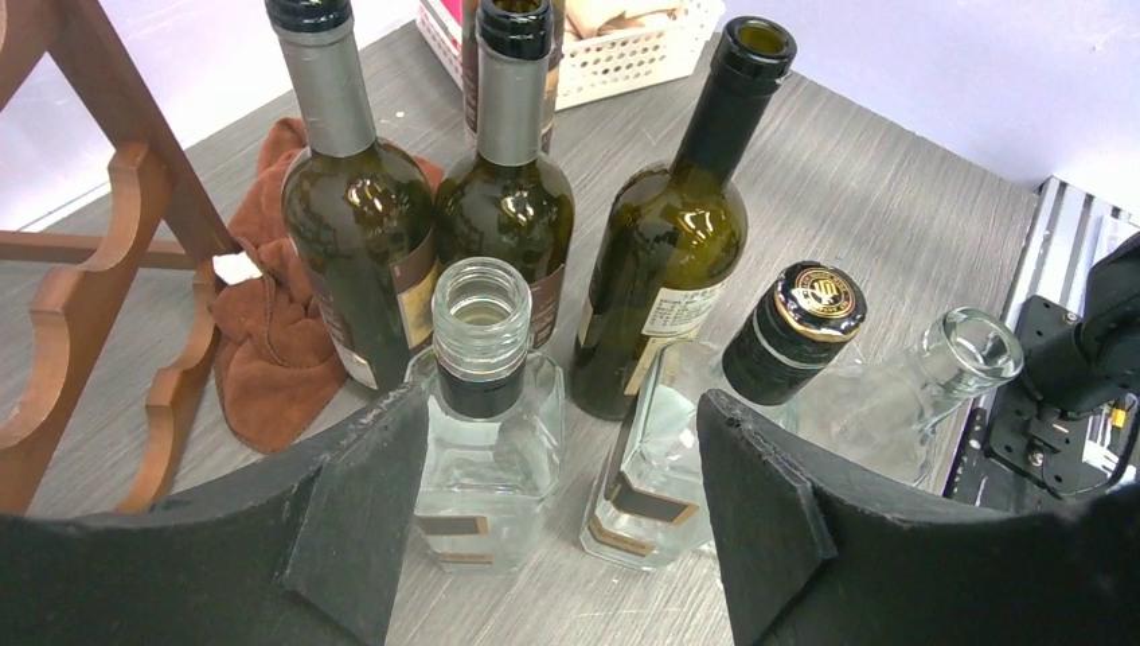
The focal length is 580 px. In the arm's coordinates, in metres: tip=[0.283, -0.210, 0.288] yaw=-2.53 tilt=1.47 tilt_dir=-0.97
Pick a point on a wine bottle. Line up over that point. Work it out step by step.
Wine bottle: at (504, 198)
Where the gripper would land: (541, 503)
Error right in the image ≈ -0.023 m
Error up in the image ≈ 0.133 m
Image right, in the arm's axes = (cos(yaw), sin(yaw)) = (cos(-2.53), sin(-2.53)) = (-0.819, -0.574)
Image up, in the arm's axes = (-sin(yaw), cos(yaw)) = (0.574, -0.819)
Move = error right × image right + error up × image up = -0.023 × (-0.819, -0.574) + 0.133 × (0.574, -0.819) = (0.095, -0.096) m
New position = tip + move = (0.283, -0.210) + (0.095, -0.096) = (0.378, -0.306) m
Distance to move = √(0.095² + (-0.096)²) = 0.135 m
Lined up before moving (within 0.02 m)? 0.135 ≥ 0.02, so no
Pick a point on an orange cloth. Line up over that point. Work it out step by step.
Orange cloth: at (278, 370)
Where the gripper would land: (541, 503)
Error right in the image ≈ -0.178 m
Error up in the image ≈ 0.130 m
Image right, in the arm's axes = (cos(yaw), sin(yaw)) = (cos(-2.53), sin(-2.53)) = (-0.819, -0.574)
Image up, in the arm's axes = (-sin(yaw), cos(yaw)) = (0.574, -0.819)
Move = error right × image right + error up × image up = -0.178 × (-0.819, -0.574) + 0.130 × (0.574, -0.819) = (0.220, -0.004) m
New position = tip + move = (0.283, -0.210) + (0.220, -0.004) = (0.503, -0.214) m
Distance to move = √(0.220² + (-0.004)²) = 0.220 m
Lined up before moving (within 0.02 m)? 0.220 ≥ 0.02, so no
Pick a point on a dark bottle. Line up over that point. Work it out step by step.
Dark bottle: at (675, 236)
Where the gripper would land: (541, 503)
Error right in the image ≈ 0.061 m
Error up in the image ≈ 0.126 m
Image right, in the arm's axes = (cos(yaw), sin(yaw)) = (cos(-2.53), sin(-2.53)) = (-0.819, -0.574)
Image up, in the arm's axes = (-sin(yaw), cos(yaw)) = (0.574, -0.819)
Move = error right × image right + error up × image up = 0.061 × (-0.819, -0.574) + 0.126 × (0.574, -0.819) = (0.022, -0.138) m
New position = tip + move = (0.283, -0.210) + (0.022, -0.138) = (0.305, -0.348) m
Distance to move = √(0.022² + (-0.138)²) = 0.140 m
Lined up before moving (within 0.02 m)? 0.140 ≥ 0.02, so no
